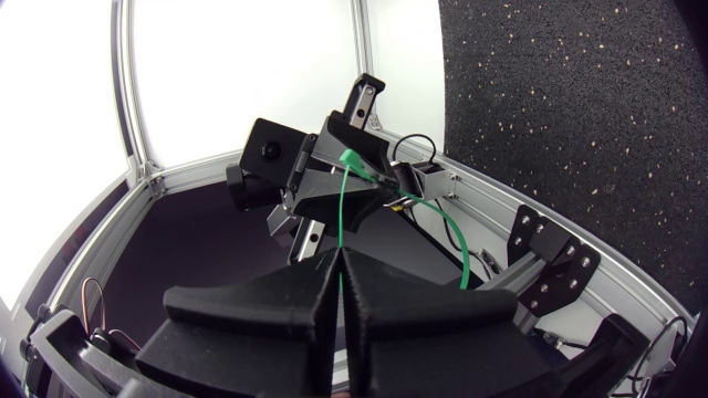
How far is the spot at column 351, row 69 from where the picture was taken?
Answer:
0.749 m
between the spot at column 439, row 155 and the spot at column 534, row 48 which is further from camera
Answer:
The spot at column 439, row 155
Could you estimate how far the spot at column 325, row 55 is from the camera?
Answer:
0.707 m
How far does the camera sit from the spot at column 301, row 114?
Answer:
0.758 m
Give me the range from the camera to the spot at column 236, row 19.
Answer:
0.572 m
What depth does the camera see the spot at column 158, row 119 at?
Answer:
0.599 m
